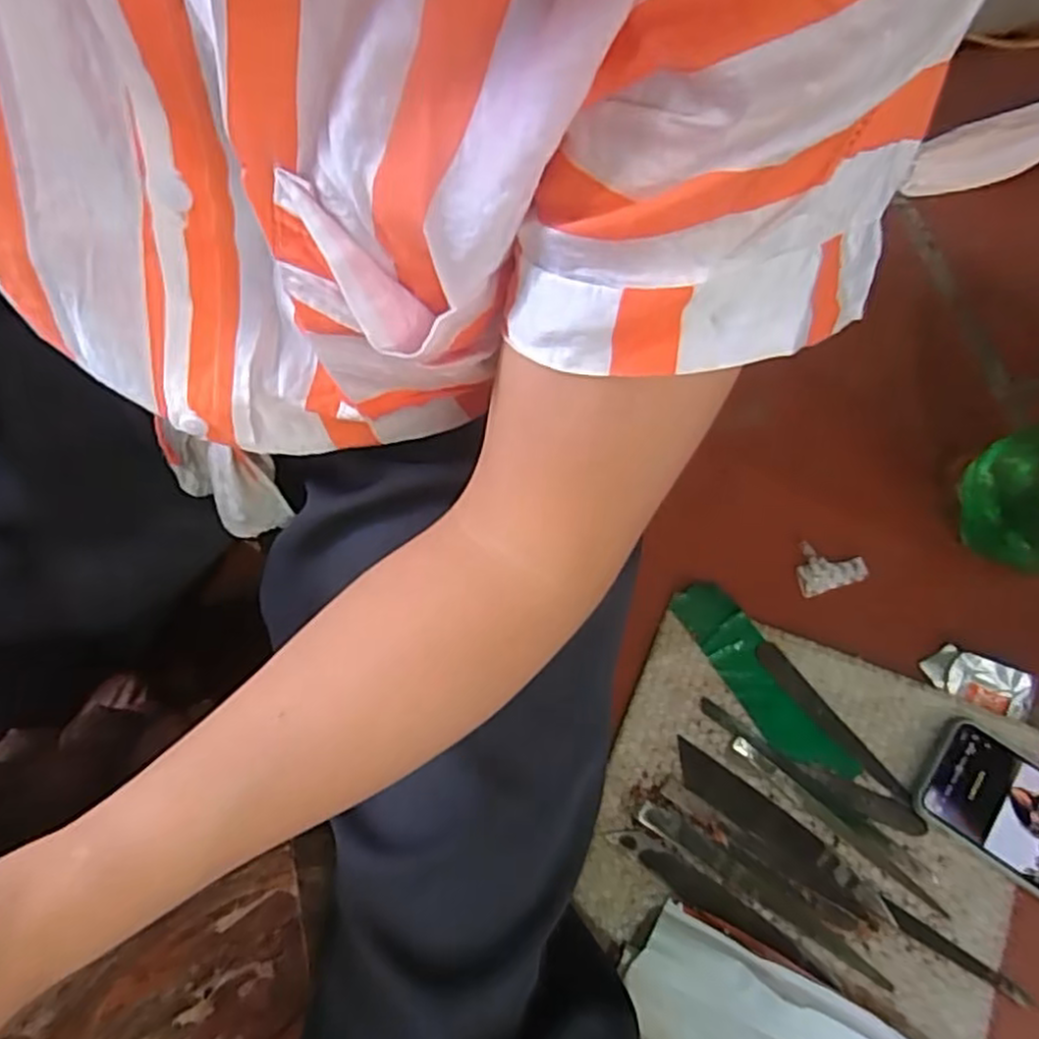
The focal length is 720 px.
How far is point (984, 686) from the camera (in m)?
0.515
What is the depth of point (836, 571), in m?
0.554
